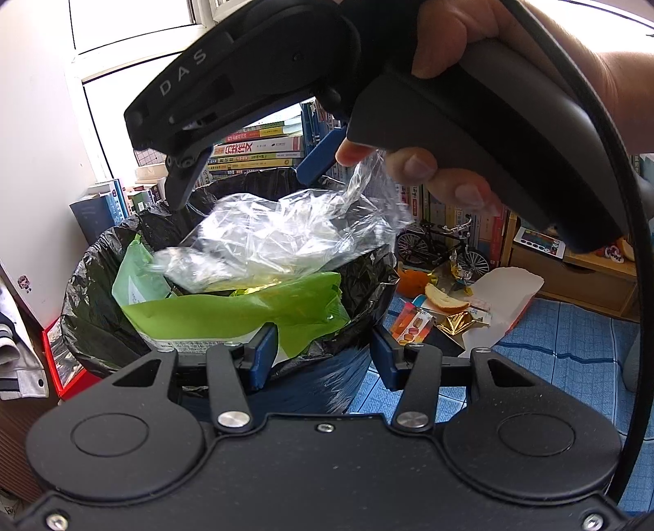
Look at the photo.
Estimate the distance between the camera and the spot at pixel <404, 113>. In inches, please.

3.8 inches

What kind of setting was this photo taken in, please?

It is an indoor room with a window and many books.

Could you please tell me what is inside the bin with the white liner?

The liner is black, holding plastic packaging.

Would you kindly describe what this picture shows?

A hand works a black gripper device near a lined bin holding clear and green plastic packaging, with books, a model bicycle and some scraps behind it.

In terms of distance to the camera, which is greater: the point at pixel <502, 302> or the model bicycle at pixel <442, 244>?

the model bicycle

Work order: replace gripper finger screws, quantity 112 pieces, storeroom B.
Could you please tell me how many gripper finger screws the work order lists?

112 pieces

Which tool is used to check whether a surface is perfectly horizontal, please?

A spirit level

